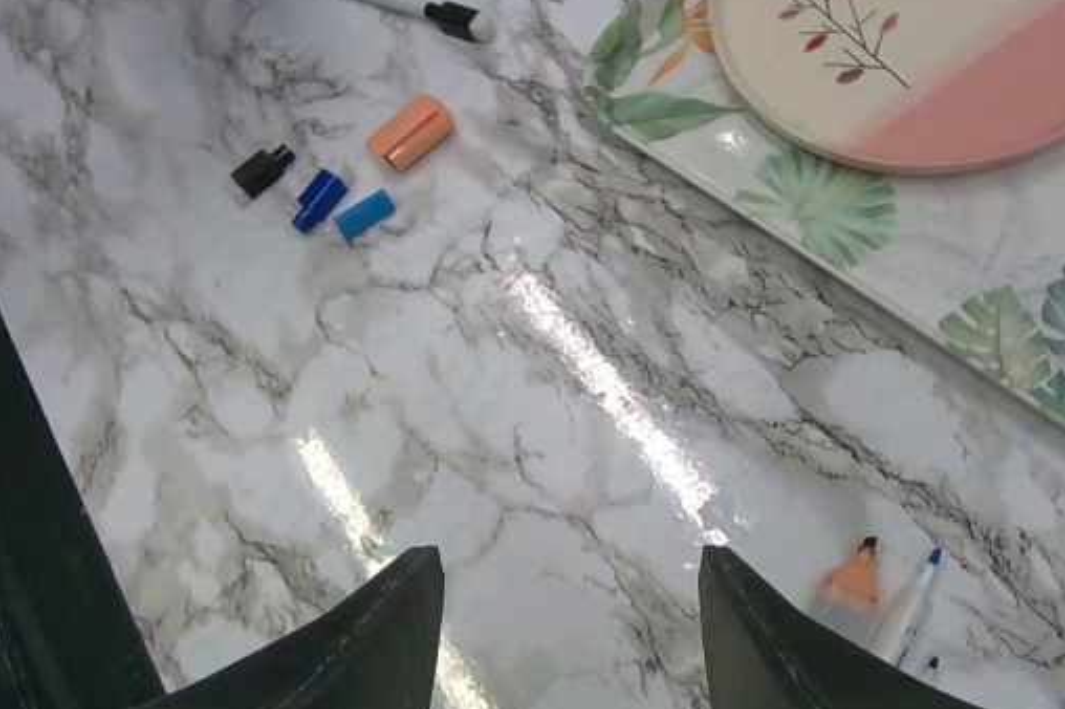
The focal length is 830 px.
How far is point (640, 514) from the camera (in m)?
0.35
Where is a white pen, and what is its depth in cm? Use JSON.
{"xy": [464, 24], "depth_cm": 43.7}
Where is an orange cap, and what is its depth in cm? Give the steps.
Pixel: (422, 124)
Opposite edges: (383, 157), (443, 107)
Size in pixels = √((443 − 383)² + (157 − 107)²) = 78 px
Physical size ≈ 4.0 cm
Depth = focal length × physical size ÷ size in pixels = 830 × 4.0 ÷ 78 = 42.6 cm
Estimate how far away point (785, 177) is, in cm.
38.3
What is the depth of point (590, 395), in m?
0.37
